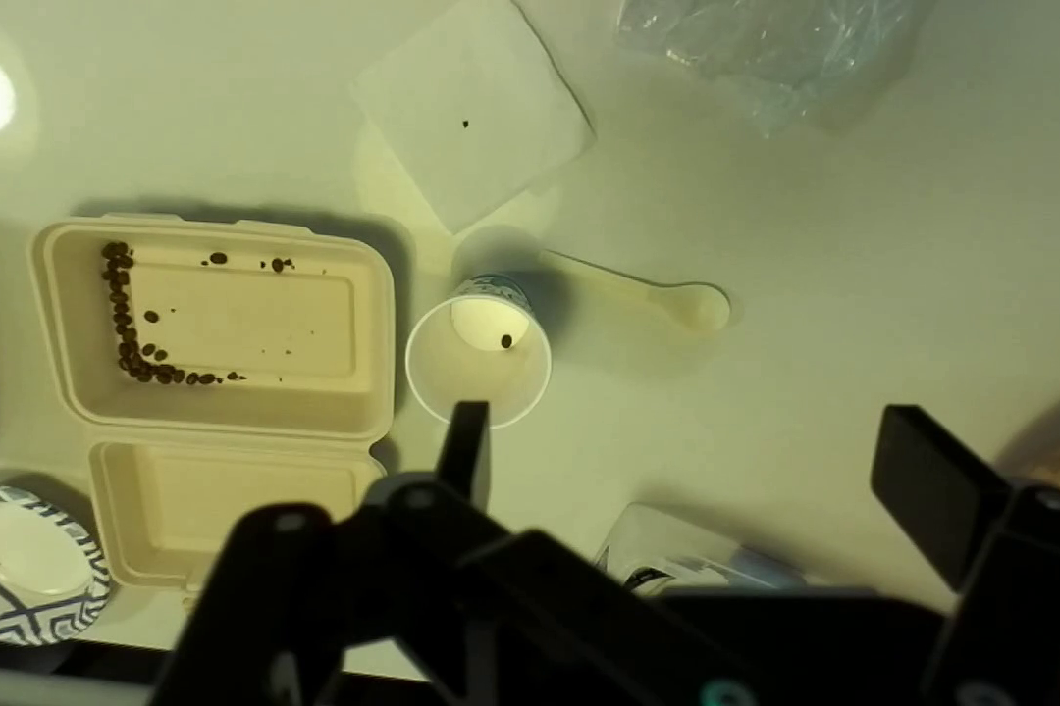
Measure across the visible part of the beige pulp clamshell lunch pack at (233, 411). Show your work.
Actual span ≈ 23.0 cm
Edges: (74, 411), (393, 411)
Span in pixels = 393 - 74 = 319 px
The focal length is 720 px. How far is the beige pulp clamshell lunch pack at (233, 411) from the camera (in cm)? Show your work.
Distance = focal length × actual span / span in pixels = 720 × 23.0 / 319 = 51.9 cm
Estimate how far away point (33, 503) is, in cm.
55.5
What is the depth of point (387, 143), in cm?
49.6
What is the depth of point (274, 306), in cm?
53.3
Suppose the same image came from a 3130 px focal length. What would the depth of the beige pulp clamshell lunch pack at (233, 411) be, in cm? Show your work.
Distance = focal length × actual span / span in pixels = 3130 × 23.0 / 319 = 225.7 cm
